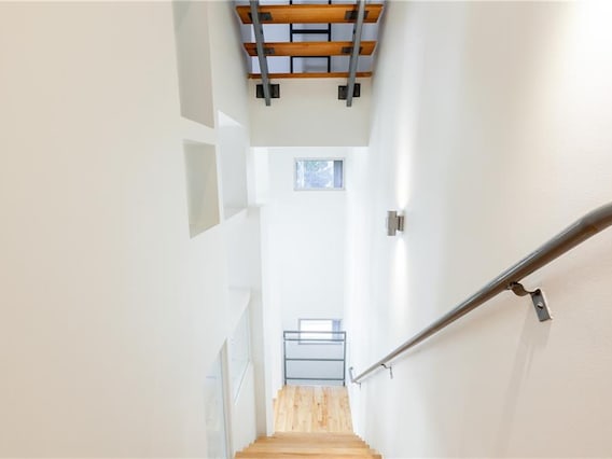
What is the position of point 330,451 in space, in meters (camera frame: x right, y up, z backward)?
(0.22, -2.06, -3.37)

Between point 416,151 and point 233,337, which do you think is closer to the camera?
point 416,151

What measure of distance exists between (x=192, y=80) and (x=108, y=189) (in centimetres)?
144

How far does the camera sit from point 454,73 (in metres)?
1.45

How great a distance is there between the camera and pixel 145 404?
136 centimetres

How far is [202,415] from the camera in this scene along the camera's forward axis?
6.76 feet

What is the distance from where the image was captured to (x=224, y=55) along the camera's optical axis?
254 centimetres

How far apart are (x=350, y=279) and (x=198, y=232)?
154 inches

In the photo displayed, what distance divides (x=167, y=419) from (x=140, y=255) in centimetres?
77

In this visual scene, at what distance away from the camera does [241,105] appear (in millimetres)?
3201

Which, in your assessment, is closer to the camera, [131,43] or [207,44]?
[131,43]

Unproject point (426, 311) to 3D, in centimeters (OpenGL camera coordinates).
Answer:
(60, -41, -181)

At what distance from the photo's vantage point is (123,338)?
3.84 ft

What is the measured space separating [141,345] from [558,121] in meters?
1.43

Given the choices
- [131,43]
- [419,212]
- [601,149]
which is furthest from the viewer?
[419,212]

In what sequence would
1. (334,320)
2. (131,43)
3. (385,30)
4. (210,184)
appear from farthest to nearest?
(334,320) > (385,30) > (210,184) > (131,43)

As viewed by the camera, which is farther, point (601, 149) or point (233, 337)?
point (233, 337)

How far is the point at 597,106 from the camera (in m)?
0.72

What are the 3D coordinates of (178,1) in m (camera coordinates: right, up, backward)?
(-0.75, 1.33, -2.14)

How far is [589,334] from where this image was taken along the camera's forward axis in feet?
2.42

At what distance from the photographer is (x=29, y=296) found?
31.2 inches

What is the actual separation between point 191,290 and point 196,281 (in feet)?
0.27

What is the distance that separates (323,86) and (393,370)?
8.60 ft
